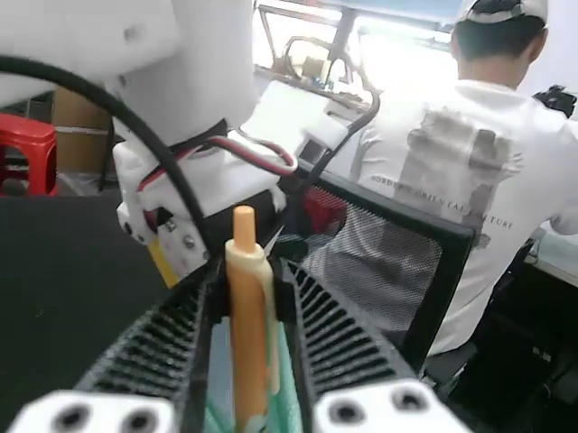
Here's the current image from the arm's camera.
Work out how far the orange pen seen at (x=247, y=326) is from the camera's viewpoint. I need it in inches. A rough figure will do. 5 inches
Depth-wise, which is further back, the spot at (x=27, y=148) or the spot at (x=443, y=175)? The spot at (x=27, y=148)
What's the distance from my viewpoint to the spot at (x=252, y=280)? I need it in inches. A rough figure will do. 5 inches
distance from the spot at (x=284, y=291) to the spot at (x=518, y=21)? I need it in inches. A rough figure will do. 30 inches
Is the spot at (x=298, y=280) less than 10 inches out from the lens? Yes
